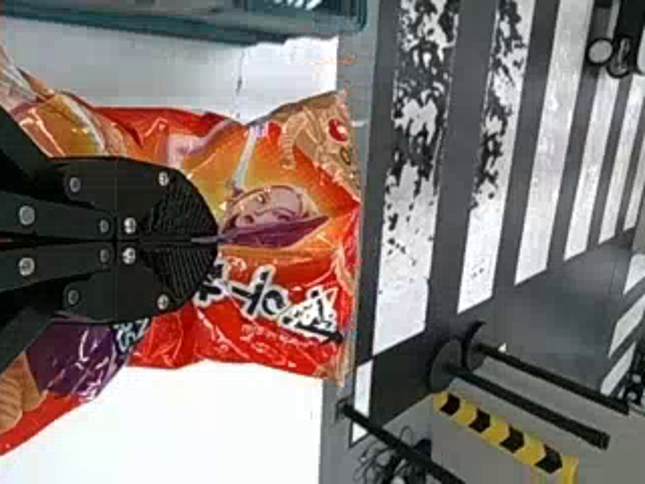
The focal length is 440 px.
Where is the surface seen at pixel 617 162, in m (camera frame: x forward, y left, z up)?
(3.996, -2.846, 0.770)

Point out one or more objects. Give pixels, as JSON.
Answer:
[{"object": "orange-red snack bag", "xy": [279, 333]}]

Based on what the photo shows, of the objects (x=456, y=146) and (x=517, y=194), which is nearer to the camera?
(x=456, y=146)

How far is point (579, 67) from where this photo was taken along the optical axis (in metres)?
2.880

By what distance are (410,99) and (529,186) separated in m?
1.414

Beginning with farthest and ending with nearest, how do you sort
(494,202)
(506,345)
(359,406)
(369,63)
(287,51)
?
(506,345) > (494,202) > (359,406) > (369,63) > (287,51)

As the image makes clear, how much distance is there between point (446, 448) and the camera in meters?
2.472

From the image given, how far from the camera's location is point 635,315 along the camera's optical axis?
6554 mm

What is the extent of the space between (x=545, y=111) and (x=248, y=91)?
2739mm

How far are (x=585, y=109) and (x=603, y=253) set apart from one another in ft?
6.420

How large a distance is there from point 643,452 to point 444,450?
3.301 feet

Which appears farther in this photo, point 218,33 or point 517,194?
point 517,194

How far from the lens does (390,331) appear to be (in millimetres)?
2078

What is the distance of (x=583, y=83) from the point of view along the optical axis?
300.1 cm

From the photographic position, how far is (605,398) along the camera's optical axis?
217.3cm

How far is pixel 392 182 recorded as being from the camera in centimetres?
183.4

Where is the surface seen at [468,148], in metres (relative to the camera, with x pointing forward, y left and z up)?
(2.175, -0.745, 0.478)

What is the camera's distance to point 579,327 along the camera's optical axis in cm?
442.5
